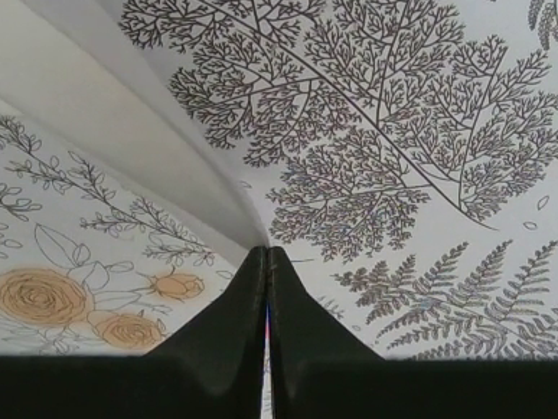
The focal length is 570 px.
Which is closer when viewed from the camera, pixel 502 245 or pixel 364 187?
pixel 364 187

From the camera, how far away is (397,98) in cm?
17.4

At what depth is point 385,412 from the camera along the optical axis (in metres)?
0.032

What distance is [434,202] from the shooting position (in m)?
0.207

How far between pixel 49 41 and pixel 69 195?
2.72 inches

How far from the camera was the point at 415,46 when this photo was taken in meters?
0.161

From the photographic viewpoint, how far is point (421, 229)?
0.217 meters

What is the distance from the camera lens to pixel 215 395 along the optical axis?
44 millimetres

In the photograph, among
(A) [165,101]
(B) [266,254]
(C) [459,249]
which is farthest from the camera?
(C) [459,249]

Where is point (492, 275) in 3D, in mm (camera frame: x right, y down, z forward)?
(90, 28, 240)

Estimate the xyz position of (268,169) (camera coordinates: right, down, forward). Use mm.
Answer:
(-3, -14, 190)

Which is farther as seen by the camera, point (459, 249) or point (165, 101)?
point (459, 249)

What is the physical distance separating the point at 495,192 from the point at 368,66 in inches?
2.95

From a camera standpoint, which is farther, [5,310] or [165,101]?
[5,310]

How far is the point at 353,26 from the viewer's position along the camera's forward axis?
0.155 meters

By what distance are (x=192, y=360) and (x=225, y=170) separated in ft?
0.370

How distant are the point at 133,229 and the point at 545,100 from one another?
14.6 centimetres

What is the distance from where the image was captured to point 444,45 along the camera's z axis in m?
0.161

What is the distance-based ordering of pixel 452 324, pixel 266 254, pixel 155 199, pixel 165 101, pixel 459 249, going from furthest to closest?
pixel 452 324
pixel 459 249
pixel 155 199
pixel 165 101
pixel 266 254

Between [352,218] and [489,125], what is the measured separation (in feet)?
0.189

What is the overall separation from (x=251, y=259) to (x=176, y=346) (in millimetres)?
49

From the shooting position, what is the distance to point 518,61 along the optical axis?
16.7 cm

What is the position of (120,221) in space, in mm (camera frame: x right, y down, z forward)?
(-57, 4, 203)
